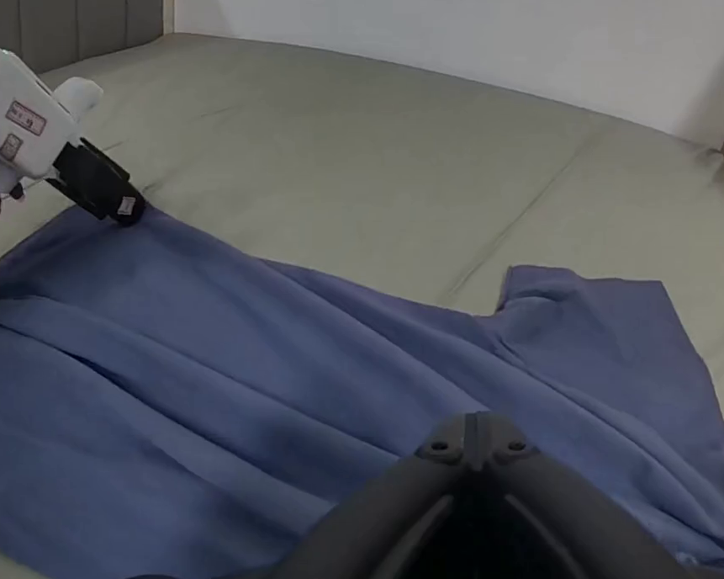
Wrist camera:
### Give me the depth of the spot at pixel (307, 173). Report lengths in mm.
roughly 555 millimeters

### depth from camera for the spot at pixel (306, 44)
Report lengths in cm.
roughly 112.0 centimeters

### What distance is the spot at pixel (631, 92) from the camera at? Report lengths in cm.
roughly 85.3 centimeters

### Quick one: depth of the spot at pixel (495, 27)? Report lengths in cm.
roughly 90.6 centimeters

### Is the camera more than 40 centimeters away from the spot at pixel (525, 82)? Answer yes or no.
yes

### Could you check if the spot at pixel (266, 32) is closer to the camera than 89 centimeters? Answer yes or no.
no

